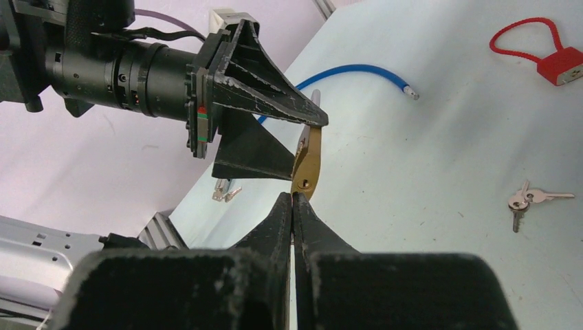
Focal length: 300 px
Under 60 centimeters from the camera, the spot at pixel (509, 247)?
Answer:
yep
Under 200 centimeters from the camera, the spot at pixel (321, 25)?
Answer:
yep
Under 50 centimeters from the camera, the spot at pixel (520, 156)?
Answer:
yep
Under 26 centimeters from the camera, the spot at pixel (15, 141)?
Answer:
nope
